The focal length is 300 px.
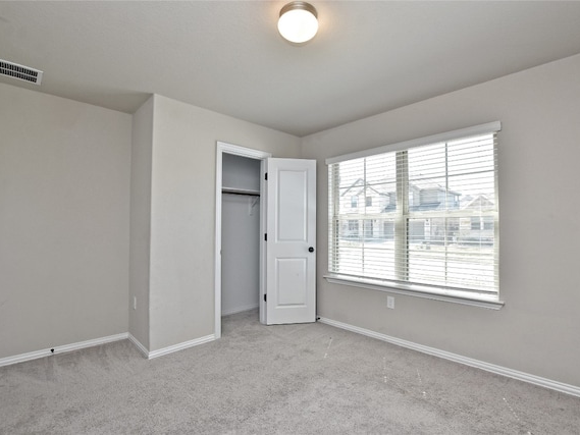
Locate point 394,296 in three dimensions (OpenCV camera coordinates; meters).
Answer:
(1.14, 0.86, 3.22)

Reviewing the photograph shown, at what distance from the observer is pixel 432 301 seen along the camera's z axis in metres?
2.94

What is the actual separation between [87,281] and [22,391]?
1125 millimetres

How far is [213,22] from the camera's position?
6.37 ft

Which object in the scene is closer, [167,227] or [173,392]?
[173,392]

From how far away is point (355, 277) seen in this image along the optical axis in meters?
3.63

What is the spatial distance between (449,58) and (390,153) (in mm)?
1150

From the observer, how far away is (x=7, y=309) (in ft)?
9.21

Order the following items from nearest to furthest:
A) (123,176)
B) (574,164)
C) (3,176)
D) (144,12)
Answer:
(144,12) < (574,164) < (3,176) < (123,176)

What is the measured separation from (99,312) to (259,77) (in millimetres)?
2949

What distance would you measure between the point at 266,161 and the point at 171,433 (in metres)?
2.94

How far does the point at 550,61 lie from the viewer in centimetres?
231

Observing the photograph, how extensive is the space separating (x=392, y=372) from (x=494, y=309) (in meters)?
1.03

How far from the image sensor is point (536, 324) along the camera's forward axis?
235 cm

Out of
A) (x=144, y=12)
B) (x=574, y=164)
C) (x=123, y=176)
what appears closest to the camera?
(x=144, y=12)

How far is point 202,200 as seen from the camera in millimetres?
3359

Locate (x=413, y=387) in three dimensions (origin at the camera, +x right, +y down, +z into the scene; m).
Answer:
(0.97, 1.33, 2.32)

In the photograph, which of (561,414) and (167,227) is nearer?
(561,414)

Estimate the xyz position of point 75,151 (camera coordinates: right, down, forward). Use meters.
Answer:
(-2.21, -0.69, 3.17)

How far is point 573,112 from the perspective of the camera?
2228 mm

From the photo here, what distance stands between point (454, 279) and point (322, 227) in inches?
67.6

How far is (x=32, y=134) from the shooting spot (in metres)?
2.93

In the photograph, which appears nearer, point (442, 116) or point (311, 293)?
point (442, 116)
